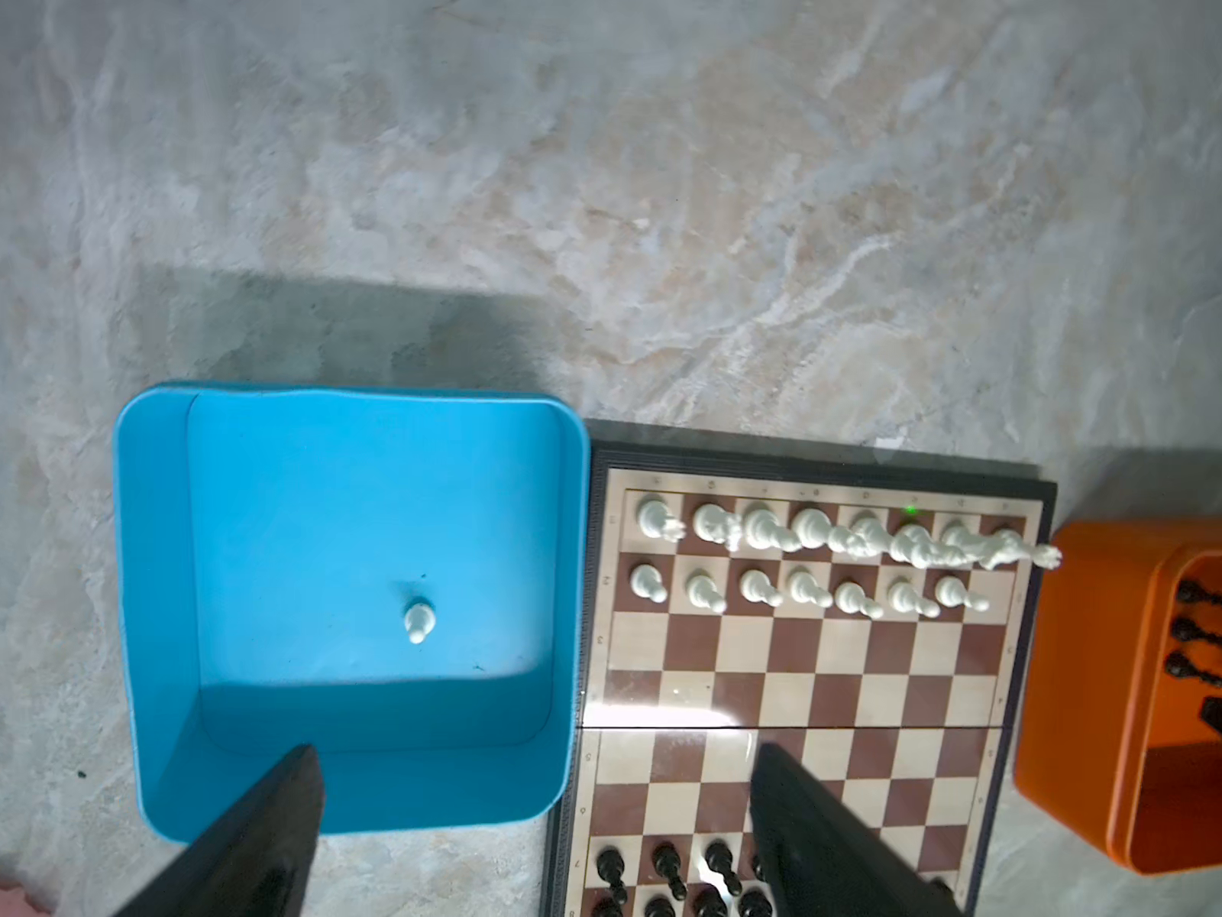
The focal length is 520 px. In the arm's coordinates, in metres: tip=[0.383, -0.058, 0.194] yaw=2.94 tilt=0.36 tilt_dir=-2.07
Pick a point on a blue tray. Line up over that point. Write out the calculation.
Blue tray: pixel (153, 594)
Going straight down, the gripper lands at: (491, 531)
Offset right in the image ~ -0.145 m
Offset up in the image ~ -0.013 m
Image right, in the arm's axes = (cos(yaw), sin(yaw)) = (cos(2.94), sin(2.94)) = (-0.980, 0.200)
Image up, in the arm's axes = (-sin(yaw), cos(yaw)) = (-0.200, -0.980)
Move = offset right * image right + offset up * image up = -0.145 * (-0.980, 0.200) + (-0.013) * (-0.200, -0.980) = (0.145, -0.016) m
Goal = tip + move = (0.383, -0.058) + (0.145, -0.016) = (0.528, -0.074) m
Distance to move = sqrt(0.145**2 + (-0.016)**2) = 0.146 m
Lined up before moving (within 0.02 m)? 0.146 >= 0.02, so no
